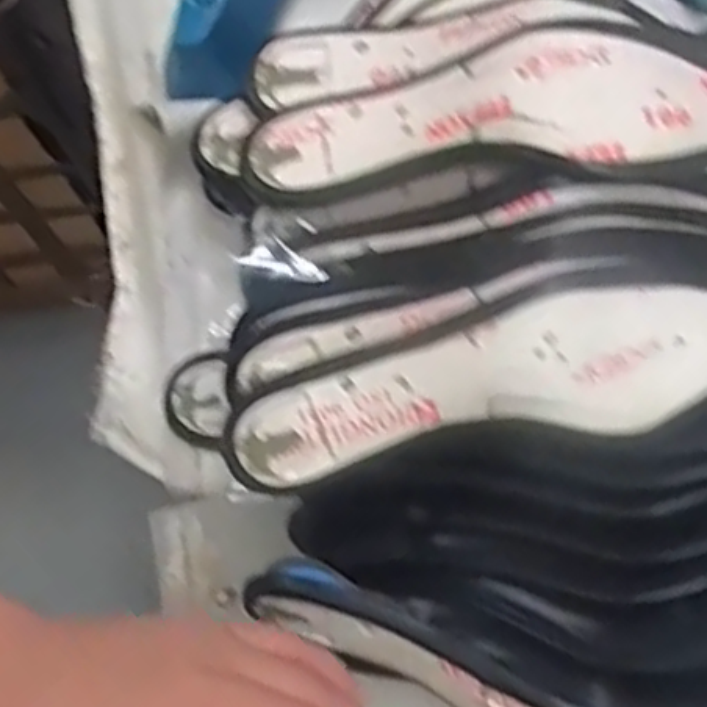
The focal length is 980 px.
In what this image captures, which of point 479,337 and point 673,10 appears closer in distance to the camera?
point 479,337

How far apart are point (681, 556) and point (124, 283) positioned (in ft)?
1.113

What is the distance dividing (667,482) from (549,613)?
75 millimetres

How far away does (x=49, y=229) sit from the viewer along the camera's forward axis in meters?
1.072

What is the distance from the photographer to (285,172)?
0.448m

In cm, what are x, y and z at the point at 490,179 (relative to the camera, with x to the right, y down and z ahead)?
(6.2, -7.9, 44.2)

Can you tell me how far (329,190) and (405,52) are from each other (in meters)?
0.073

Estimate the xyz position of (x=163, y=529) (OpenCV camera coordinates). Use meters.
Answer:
(-0.094, 0.087, 0.486)

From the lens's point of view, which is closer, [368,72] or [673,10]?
[368,72]

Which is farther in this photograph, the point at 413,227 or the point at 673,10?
the point at 673,10

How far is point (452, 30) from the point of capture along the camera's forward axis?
44.8 cm

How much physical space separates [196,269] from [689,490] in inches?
10.83

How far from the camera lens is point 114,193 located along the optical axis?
1.910ft

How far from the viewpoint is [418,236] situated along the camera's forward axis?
1.403ft

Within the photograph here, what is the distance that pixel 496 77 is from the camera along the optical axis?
0.419 m

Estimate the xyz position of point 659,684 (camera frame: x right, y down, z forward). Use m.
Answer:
(0.127, 0.138, 0.404)

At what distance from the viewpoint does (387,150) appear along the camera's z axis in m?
0.437

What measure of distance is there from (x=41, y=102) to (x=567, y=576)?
70.2cm

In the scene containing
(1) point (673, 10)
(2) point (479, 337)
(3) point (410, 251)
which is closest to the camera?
(2) point (479, 337)

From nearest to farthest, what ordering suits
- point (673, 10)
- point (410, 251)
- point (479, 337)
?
point (479, 337)
point (410, 251)
point (673, 10)

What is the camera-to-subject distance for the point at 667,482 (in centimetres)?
39.5

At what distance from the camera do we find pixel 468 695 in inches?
15.61

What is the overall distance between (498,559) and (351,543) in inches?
2.48
